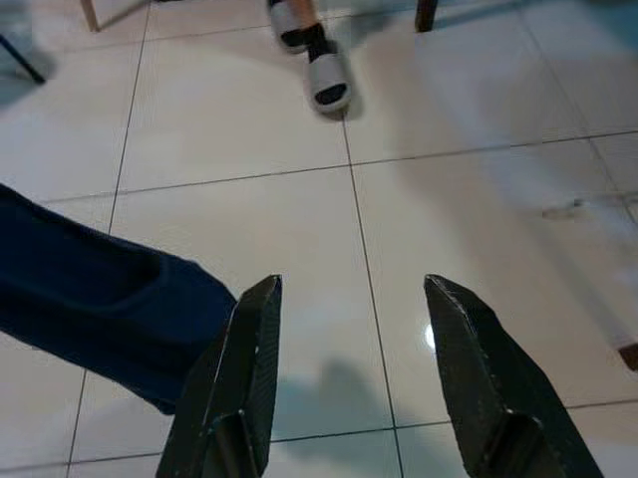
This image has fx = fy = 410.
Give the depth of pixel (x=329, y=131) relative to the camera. 1013 mm.
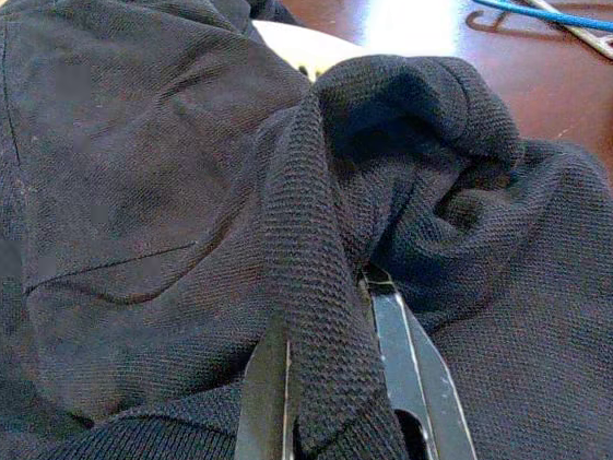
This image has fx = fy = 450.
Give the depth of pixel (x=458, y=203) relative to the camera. 107 mm.
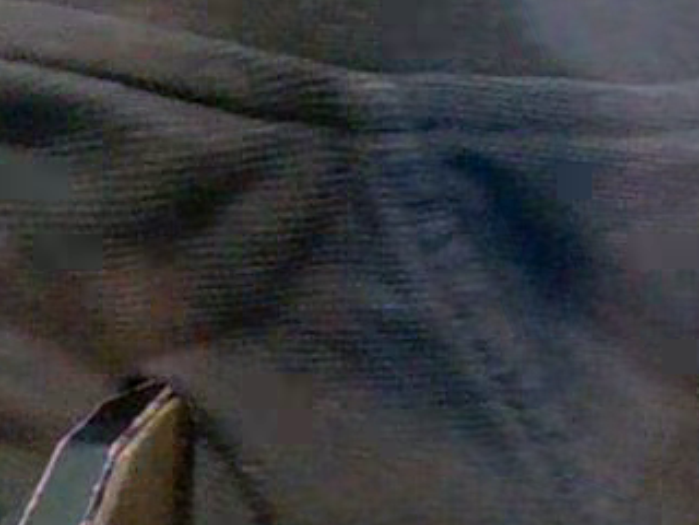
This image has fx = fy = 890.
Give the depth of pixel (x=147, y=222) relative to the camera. 91 mm.
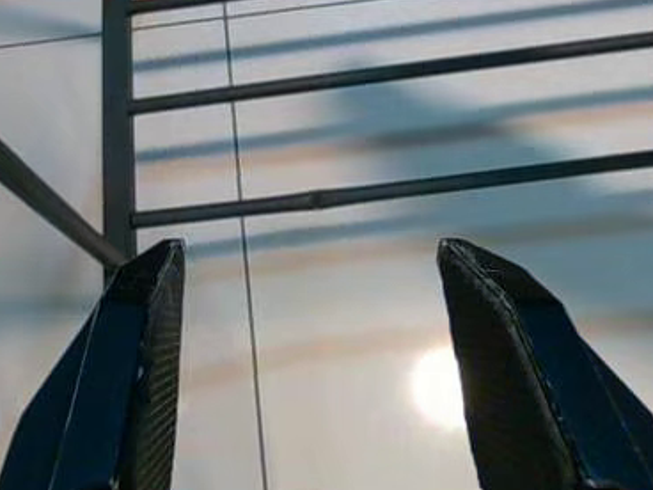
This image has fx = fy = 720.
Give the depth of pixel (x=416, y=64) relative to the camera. 778 mm.
